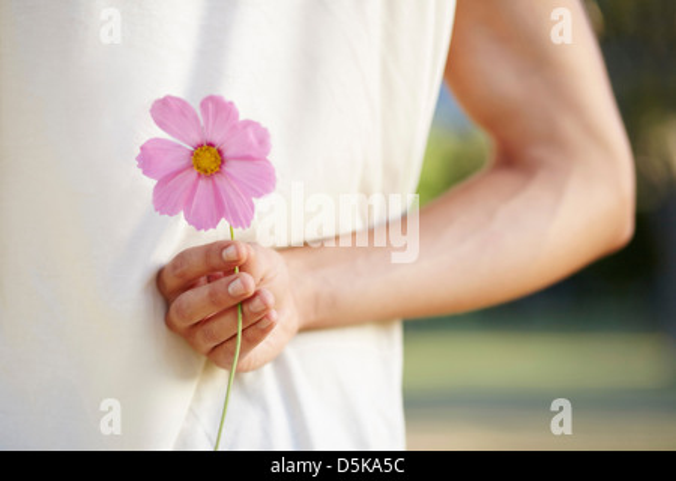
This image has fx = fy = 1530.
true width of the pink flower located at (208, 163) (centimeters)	7.9
